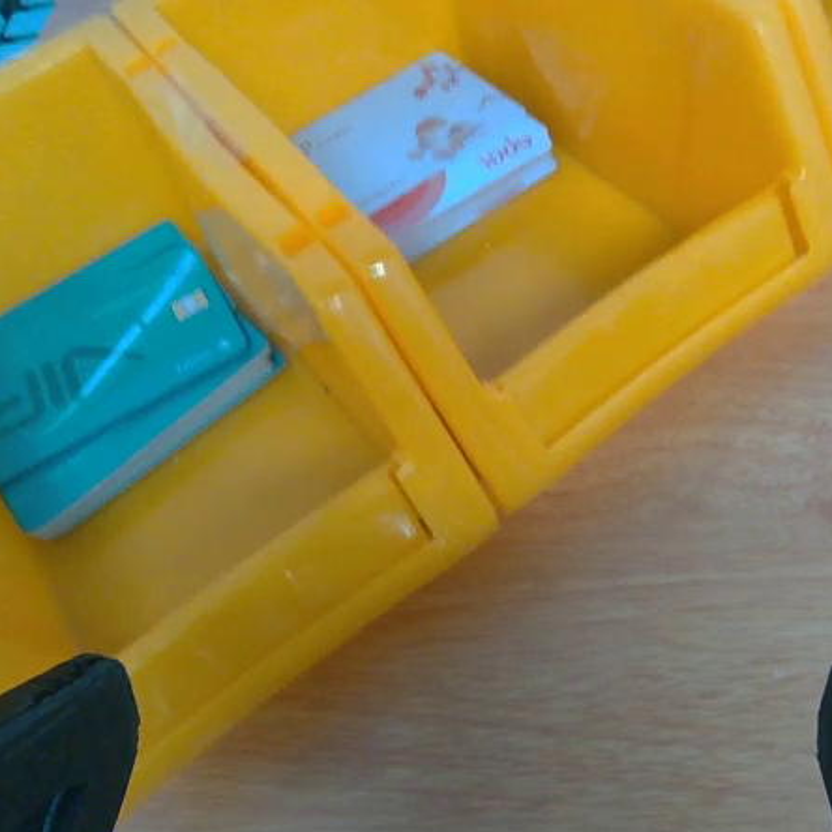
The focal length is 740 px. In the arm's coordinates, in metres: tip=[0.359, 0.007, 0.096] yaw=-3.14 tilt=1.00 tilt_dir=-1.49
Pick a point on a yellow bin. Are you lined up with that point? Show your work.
Yellow bin: at (688, 210)
Going straight down, the gripper lands at: (522, 780)
Gap right in the image ≈ 0.055 m
Gap up in the image ≈ 0.158 m
Image right, in the arm's axes = (cos(yaw), sin(yaw)) = (cos(-3.14), sin(-3.14)) = (-1.000, -0.002)
Image up, in the arm's axes = (-sin(yaw), cos(yaw)) = (0.002, -1.000)
Move = gap right × image right + gap up × image up = 0.055 × (-1.000, -0.002) + 0.158 × (0.002, -1.000) = (-0.055, -0.158) m
New position = tip + move = (0.359, 0.007) + (-0.055, -0.158) = (0.304, -0.151) m
Distance to move = √((-0.055)² + (-0.158)²) = 0.167 m
Lined up (within 0.02 m)? 0.167 ≥ 0.02, so no
